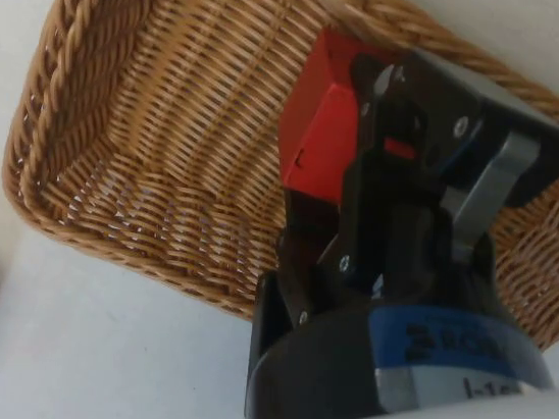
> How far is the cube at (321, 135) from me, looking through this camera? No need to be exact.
roughly 23 cm
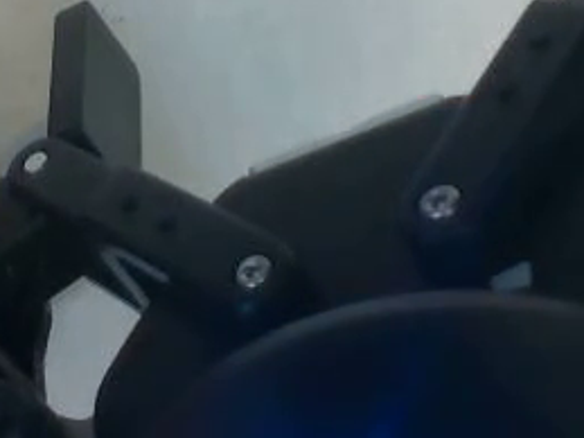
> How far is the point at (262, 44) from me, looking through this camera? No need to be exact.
roughly 42 cm
